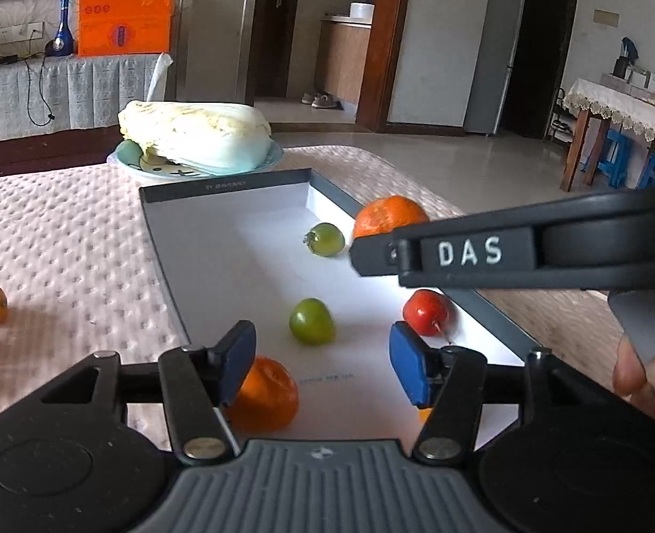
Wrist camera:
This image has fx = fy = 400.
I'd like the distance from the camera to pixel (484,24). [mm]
Roughly 2533 mm.
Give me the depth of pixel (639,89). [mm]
Somewhere near 2493 mm.
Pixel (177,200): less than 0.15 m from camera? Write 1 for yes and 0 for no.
0
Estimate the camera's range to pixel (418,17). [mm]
Somewhere near 2245 mm.
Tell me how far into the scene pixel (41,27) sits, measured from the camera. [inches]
I'd estimate 50.7 in.
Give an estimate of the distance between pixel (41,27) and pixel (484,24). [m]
Around 3.027 m, point to point.
